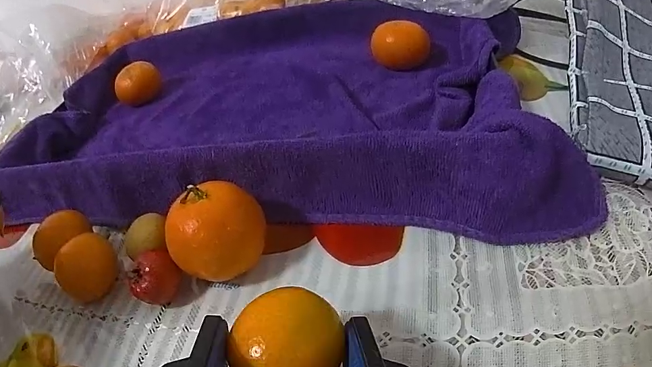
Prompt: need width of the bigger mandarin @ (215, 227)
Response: roughly 41 mm

